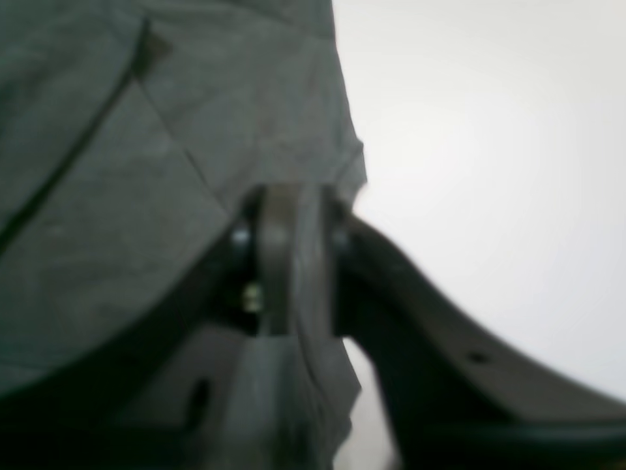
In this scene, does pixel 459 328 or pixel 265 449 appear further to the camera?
pixel 265 449

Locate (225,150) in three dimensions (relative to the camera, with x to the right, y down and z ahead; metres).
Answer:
(-0.048, -0.047, 0.196)

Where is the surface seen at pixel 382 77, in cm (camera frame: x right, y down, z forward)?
(4.6, -10.6, 24.2)

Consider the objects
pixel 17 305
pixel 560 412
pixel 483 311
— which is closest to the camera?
pixel 560 412

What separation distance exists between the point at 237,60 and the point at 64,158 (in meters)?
0.107

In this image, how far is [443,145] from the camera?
267 mm

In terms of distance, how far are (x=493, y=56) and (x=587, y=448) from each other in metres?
0.331

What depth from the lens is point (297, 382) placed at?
20.0 centimetres

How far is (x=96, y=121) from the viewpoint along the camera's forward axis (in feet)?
0.544

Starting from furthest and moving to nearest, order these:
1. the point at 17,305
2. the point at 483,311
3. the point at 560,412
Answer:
1. the point at 483,311
2. the point at 17,305
3. the point at 560,412

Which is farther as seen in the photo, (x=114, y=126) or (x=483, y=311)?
(x=483, y=311)

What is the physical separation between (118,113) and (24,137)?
4.1 centimetres

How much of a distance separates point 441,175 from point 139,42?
209 millimetres

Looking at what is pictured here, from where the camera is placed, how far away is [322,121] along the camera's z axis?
0.734ft

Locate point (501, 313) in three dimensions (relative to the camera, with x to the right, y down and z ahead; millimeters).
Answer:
(150, 63, 290)

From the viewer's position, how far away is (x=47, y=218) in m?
0.152

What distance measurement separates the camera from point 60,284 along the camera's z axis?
15.2 centimetres

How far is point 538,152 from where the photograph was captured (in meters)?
0.324

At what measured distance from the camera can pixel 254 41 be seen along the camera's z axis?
21.0 cm

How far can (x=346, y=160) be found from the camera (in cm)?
22.8

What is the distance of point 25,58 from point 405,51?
22.3cm

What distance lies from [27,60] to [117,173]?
61 mm

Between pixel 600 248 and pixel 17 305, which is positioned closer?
pixel 17 305
